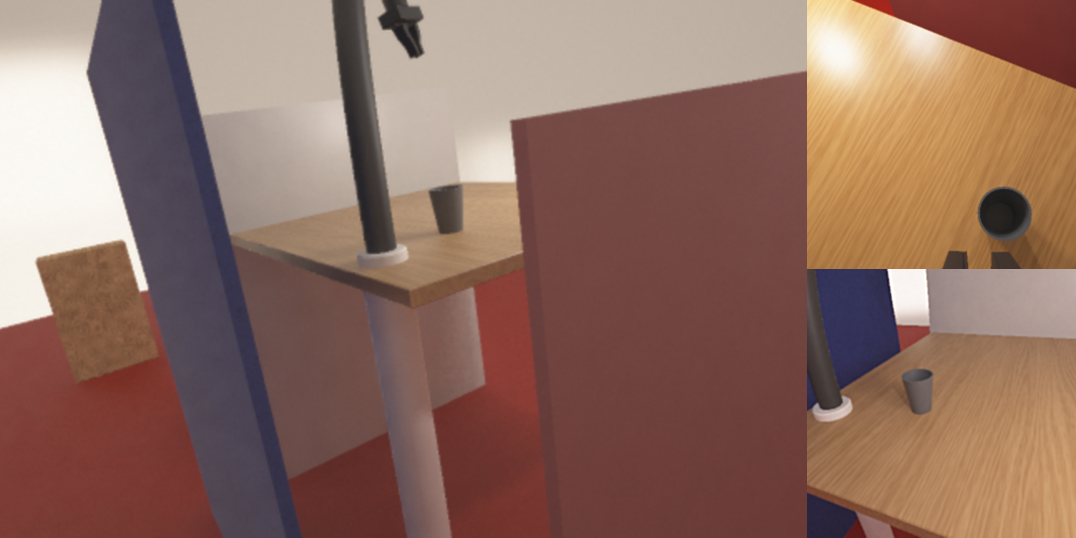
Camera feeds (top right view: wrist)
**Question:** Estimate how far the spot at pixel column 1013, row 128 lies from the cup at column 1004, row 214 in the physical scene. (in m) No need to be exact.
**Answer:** 0.15 m

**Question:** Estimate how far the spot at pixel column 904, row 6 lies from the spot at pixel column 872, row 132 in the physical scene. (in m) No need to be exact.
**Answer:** 0.64 m

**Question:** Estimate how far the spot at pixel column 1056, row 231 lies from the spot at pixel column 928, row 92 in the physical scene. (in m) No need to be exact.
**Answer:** 0.33 m

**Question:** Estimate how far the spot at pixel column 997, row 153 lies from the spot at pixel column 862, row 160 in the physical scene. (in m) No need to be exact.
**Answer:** 0.23 m

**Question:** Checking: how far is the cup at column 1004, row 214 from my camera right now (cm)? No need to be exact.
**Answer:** 48 cm

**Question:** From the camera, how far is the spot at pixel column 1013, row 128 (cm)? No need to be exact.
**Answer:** 52 cm

